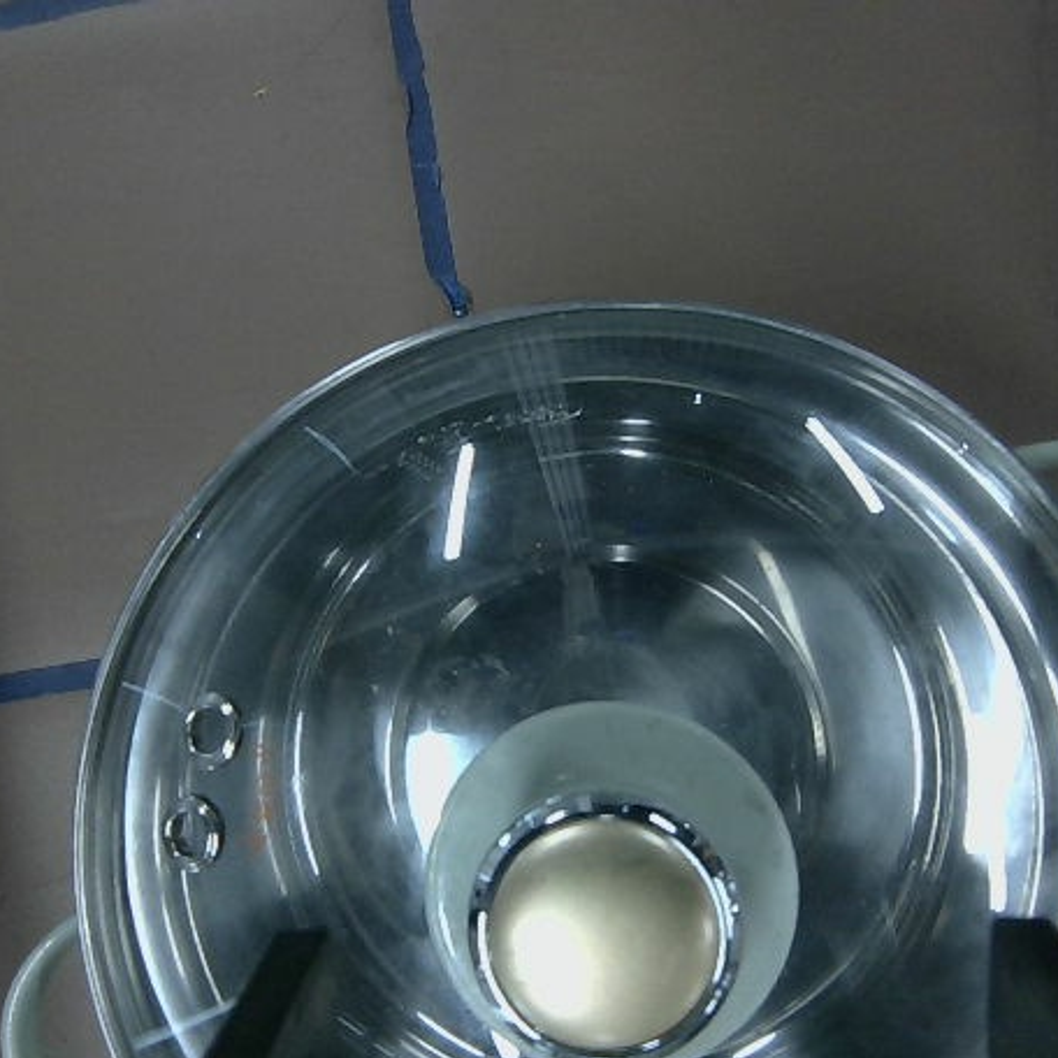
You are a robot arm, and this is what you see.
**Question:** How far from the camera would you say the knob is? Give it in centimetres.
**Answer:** 17.2 cm

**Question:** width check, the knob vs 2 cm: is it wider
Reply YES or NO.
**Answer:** YES

